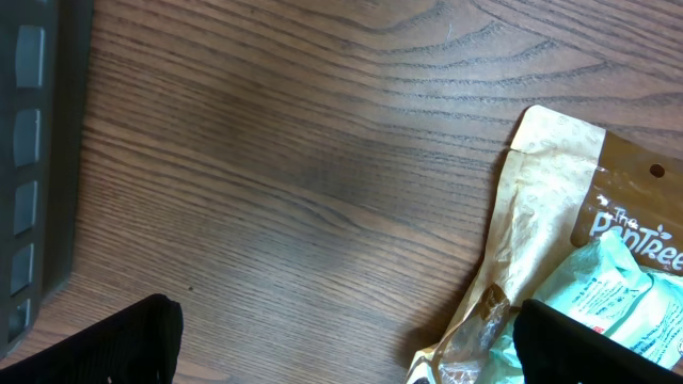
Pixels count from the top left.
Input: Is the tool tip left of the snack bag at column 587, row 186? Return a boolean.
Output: true
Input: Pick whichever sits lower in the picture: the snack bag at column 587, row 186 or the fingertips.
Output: the fingertips
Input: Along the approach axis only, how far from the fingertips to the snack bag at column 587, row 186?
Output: 101 mm
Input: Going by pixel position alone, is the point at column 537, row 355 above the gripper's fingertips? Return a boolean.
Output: false
